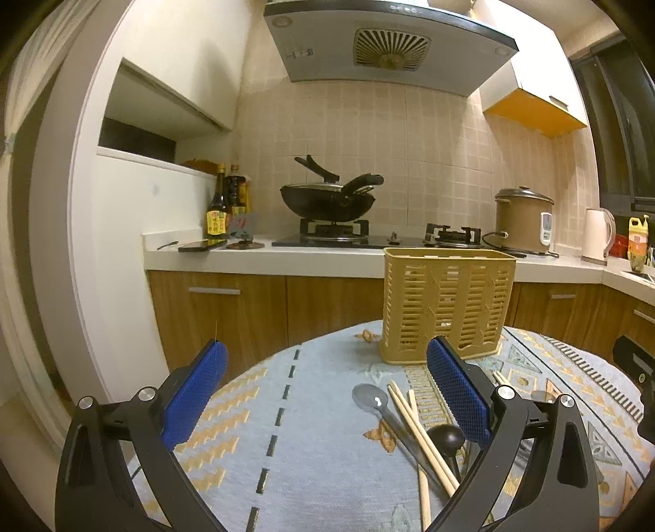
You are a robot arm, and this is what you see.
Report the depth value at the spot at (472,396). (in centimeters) Estimated at 6.5cm.
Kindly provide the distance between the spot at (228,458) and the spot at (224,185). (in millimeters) About 883mm.
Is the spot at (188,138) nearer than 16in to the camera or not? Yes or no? No.
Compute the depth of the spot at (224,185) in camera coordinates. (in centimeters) Around 84.1cm.
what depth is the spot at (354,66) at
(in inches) 32.9in, roughly.
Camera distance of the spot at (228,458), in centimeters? Estimated at 16.1cm.
